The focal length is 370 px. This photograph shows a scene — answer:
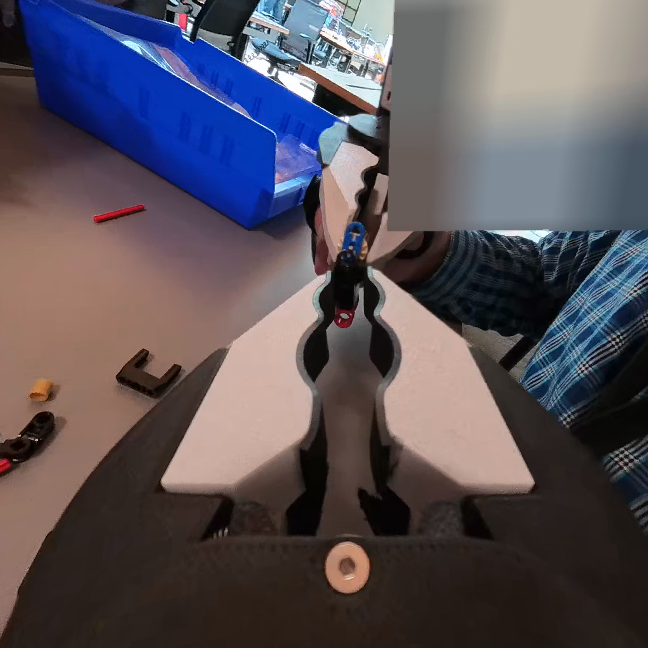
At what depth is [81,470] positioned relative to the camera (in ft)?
0.568

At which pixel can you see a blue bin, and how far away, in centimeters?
(140, 105), 35.0 centimeters

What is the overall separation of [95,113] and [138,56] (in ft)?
0.297

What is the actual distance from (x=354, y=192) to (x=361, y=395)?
149mm

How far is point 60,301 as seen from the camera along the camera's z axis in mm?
234

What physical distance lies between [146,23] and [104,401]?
494 millimetres

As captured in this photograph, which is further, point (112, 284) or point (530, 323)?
point (530, 323)

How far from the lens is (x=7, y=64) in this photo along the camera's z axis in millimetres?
444

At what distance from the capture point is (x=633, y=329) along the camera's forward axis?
0.587ft

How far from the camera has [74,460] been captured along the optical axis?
17.5 cm

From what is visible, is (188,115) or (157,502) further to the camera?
(188,115)

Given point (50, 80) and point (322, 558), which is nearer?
point (322, 558)

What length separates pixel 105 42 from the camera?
1.080 ft

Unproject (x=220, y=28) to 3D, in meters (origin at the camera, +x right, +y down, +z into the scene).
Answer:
(-0.549, -1.628, 2.015)

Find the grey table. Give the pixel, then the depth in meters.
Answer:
(8, 279), 0.232 meters

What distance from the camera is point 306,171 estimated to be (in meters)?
0.457

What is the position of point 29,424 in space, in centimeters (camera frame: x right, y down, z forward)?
(-12.7, 4.4, 17.2)

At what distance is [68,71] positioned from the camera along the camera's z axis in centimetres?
36.4

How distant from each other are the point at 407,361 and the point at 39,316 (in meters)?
0.225
